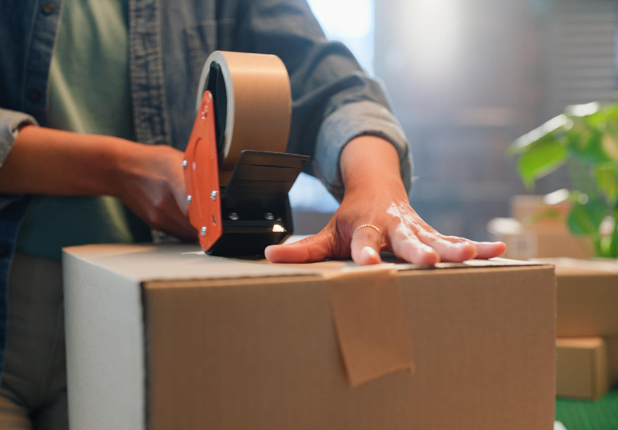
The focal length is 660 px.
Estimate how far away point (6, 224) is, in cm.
70.5
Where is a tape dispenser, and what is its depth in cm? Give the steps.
Position in the image: (240, 155)
Opposite edges: (236, 255), (244, 53)
Apparent size = sqrt((244 - 236)^2 + (255 - 53)^2) = 202 px
Real size: about 17.1 cm
Distance from the camera = focal length * real size / apparent size = 660 * 17.1 / 202 = 55.9 cm
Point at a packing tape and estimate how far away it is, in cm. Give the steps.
Position in the image: (246, 104)
Opposite edges: (225, 183), (241, 53)
Apparent size = sqrt((241 - 225)^2 + (183 - 53)^2) = 131 px
Real size: about 10.9 cm
Distance from the camera = focal length * real size / apparent size = 660 * 10.9 / 131 = 54.9 cm
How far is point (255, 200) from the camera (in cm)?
56.9
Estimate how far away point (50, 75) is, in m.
0.736
